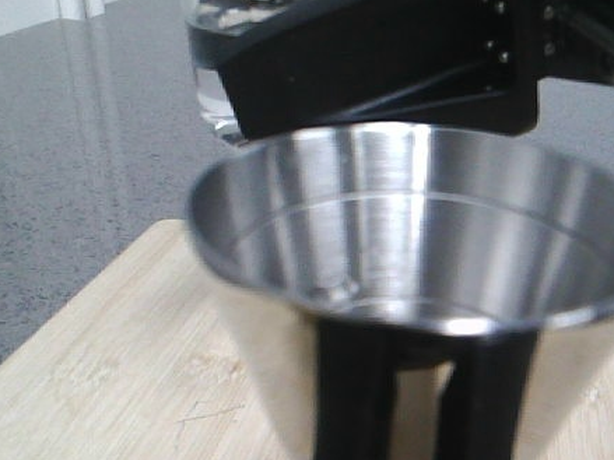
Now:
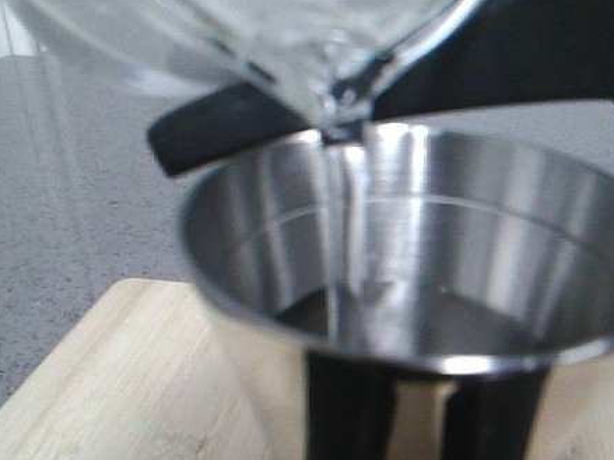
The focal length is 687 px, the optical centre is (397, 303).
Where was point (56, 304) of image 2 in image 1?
[98, 241]
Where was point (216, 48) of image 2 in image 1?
moved
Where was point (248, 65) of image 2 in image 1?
moved
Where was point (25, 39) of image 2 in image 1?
[74, 5]
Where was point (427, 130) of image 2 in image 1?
moved
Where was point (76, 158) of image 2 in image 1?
[119, 114]
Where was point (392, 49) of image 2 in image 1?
out of view
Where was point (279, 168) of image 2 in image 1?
moved
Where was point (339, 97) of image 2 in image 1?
out of view
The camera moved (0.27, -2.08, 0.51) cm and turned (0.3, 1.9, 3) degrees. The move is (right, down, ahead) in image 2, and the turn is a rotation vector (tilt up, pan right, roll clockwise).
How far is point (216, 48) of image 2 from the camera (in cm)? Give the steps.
Same point in image 1: it moved, so can't triangulate
Depth ≈ 7.7 cm
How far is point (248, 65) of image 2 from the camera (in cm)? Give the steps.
Same point in image 1: it moved, so can't triangulate
Depth ≈ 7.7 cm
